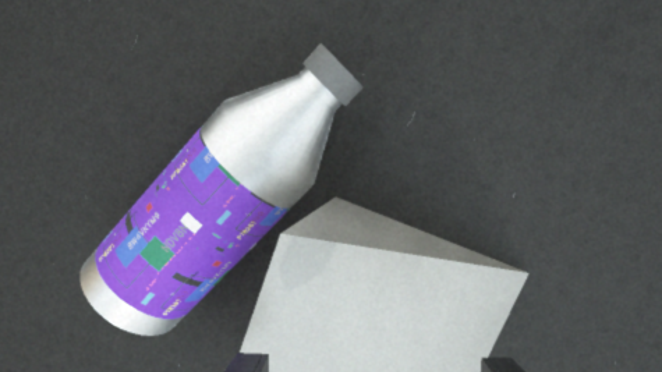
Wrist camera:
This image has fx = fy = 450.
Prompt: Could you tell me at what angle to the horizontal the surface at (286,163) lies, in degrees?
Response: 44

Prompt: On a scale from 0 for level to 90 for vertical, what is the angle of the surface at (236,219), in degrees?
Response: 37

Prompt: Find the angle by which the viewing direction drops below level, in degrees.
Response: 78

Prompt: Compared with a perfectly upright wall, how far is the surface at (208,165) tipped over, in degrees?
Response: 75

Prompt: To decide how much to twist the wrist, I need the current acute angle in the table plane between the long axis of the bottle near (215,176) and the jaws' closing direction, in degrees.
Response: 46

